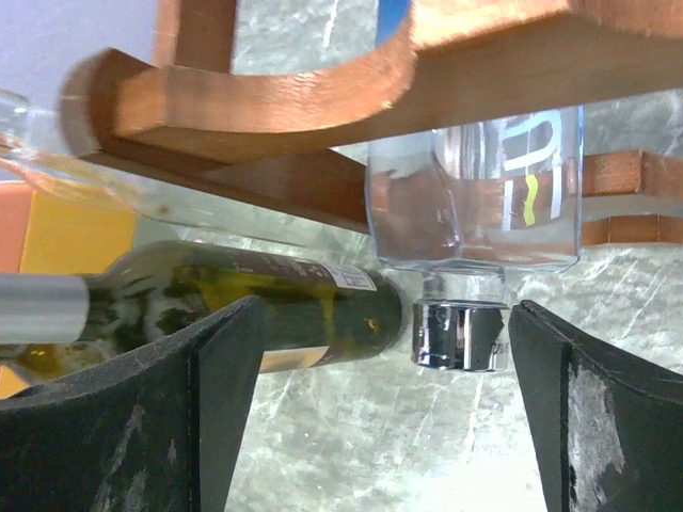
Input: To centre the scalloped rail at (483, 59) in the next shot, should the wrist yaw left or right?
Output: right
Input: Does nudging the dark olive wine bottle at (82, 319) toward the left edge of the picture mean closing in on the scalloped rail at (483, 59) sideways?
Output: no
